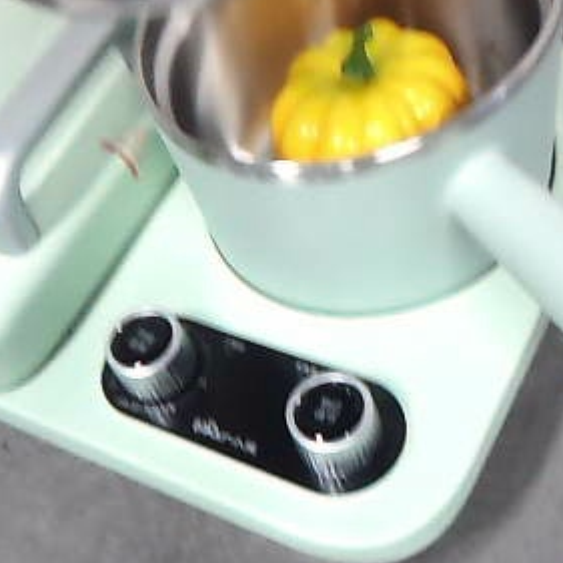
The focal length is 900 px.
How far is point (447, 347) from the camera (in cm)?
35.0
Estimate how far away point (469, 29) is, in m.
0.343
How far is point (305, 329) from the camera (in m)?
0.369
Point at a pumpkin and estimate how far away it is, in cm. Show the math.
Location: (369, 93)
Opposite edges: (270, 123), (451, 56)
Apparent size = √((451 − 270)² + (123 − 56)²) = 193 px
Physical size ≈ 7.5 cm
Distance = focal length × physical size ÷ apparent size = 900 × 7.5 ÷ 193 = 35.0 cm
